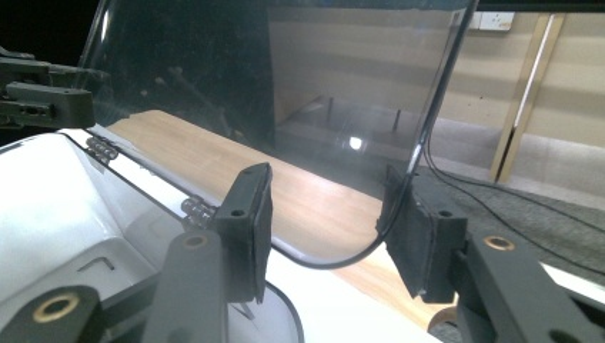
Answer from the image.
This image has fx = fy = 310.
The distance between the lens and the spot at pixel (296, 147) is 119 millimeters.
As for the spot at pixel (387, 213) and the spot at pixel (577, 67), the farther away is the spot at pixel (577, 67).
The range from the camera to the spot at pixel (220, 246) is 67 millimeters.
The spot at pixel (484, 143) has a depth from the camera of 1462 millimeters.
